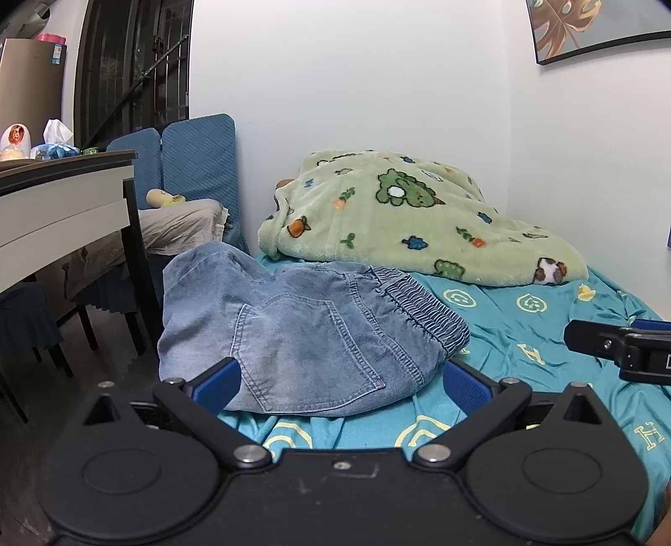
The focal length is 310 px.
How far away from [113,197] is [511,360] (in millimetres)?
835

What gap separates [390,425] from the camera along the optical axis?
0.296m

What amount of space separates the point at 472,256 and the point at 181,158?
1.145 metres

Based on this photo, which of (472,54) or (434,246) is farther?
(472,54)

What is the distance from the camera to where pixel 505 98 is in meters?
1.086

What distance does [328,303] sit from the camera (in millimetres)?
406

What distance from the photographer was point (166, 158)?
1.073m

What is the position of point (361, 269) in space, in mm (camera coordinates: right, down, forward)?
(28, -29, 466)

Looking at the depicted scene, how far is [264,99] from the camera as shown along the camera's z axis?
1092mm

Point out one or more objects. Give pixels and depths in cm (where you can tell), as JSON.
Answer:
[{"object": "green cartoon blanket", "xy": [411, 219], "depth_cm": 73.7}, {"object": "desk", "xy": [59, 210]}]

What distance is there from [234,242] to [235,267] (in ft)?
2.516

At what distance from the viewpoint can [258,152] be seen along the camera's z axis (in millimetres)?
1182

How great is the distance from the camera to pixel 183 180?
1.112 m

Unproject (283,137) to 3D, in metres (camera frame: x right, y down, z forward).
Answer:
(-0.243, -0.619, 1.161)

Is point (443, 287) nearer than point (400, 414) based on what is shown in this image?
No

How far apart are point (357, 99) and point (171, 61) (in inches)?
37.62

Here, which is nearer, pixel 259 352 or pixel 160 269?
pixel 259 352

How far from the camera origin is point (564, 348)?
412 mm
